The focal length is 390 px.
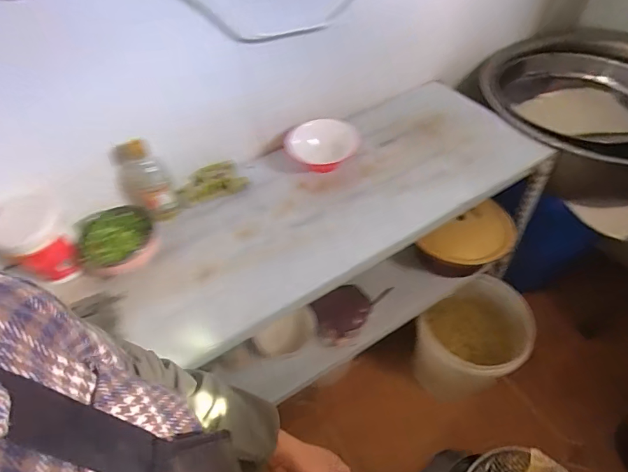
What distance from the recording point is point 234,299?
717 millimetres

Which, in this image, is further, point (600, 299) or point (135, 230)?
point (600, 299)

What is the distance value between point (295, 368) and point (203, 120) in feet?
2.114

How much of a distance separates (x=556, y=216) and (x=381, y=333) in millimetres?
651

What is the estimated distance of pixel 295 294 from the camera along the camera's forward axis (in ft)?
2.357

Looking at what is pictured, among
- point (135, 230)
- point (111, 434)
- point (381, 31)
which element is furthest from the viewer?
point (381, 31)

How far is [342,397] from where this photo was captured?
1.352 metres

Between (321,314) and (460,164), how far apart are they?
500 mm

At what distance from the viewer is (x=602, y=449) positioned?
120.9 cm

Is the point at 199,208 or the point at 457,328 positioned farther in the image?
the point at 457,328

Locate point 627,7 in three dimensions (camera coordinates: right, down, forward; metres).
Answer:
(1.067, -0.776, 1.332)

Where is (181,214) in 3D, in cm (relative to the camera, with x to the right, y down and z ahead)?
(-29.2, -4.7, 86.0)

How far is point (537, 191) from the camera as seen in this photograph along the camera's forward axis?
100.6 cm

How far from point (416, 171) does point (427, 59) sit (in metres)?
0.642

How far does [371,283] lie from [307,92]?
1.801 feet

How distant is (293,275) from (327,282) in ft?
0.214

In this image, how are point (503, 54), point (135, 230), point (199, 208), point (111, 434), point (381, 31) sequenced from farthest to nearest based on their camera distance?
1. point (503, 54)
2. point (381, 31)
3. point (199, 208)
4. point (135, 230)
5. point (111, 434)

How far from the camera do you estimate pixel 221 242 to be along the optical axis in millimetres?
810

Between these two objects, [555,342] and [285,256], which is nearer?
[285,256]

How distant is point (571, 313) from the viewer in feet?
4.822

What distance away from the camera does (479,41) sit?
1333 millimetres

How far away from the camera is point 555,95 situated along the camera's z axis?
1.149 meters

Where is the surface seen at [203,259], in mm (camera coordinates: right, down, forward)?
(-223, 47, 789)
